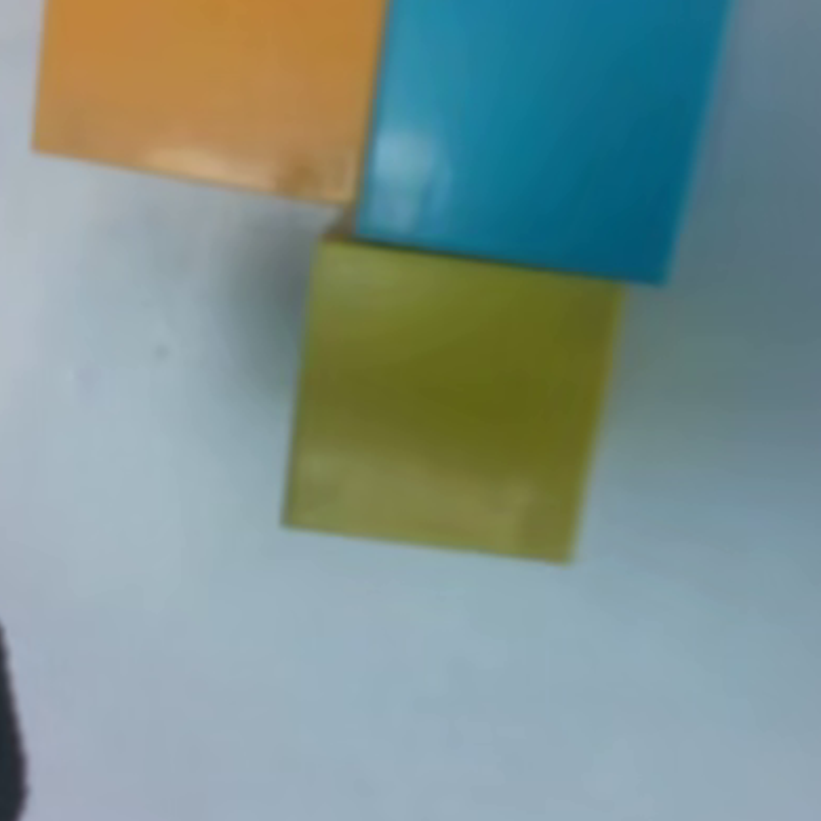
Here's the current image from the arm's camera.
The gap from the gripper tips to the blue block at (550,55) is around 0.074m.
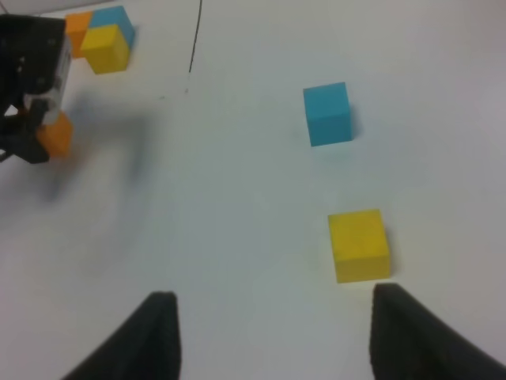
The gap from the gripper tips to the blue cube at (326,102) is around 0.345m.
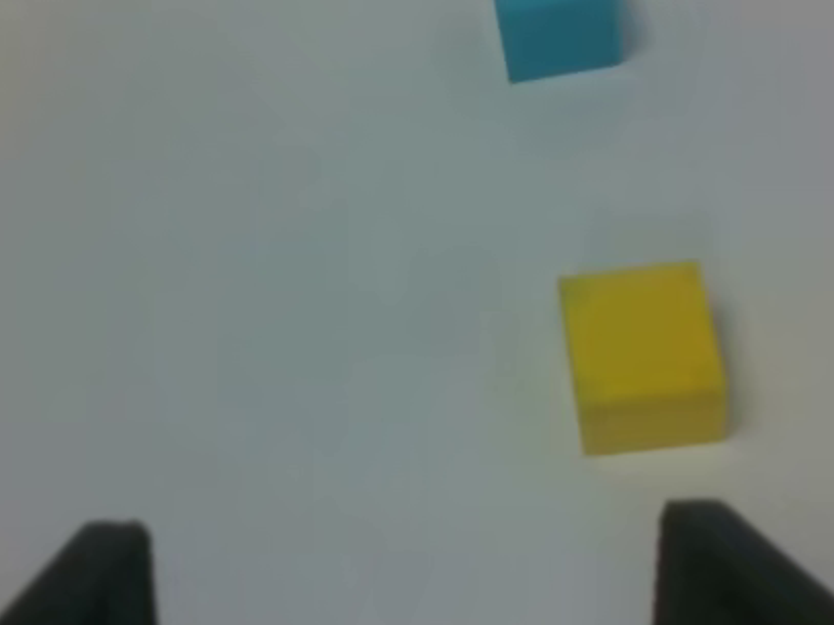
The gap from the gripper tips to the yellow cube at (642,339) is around 0.237m.
